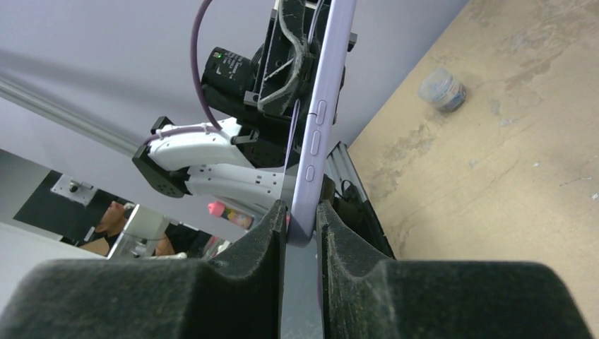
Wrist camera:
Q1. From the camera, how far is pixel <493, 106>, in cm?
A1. 45.1 cm.

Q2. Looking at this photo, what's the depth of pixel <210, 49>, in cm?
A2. 67.1 cm.

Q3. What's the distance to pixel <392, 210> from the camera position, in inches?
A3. 21.1 in.

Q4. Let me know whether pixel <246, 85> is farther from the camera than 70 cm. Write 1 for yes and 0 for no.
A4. 0

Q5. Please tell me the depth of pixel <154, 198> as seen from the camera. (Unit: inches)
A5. 42.3 in.

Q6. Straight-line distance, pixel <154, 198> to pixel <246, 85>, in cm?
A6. 90.8 cm.

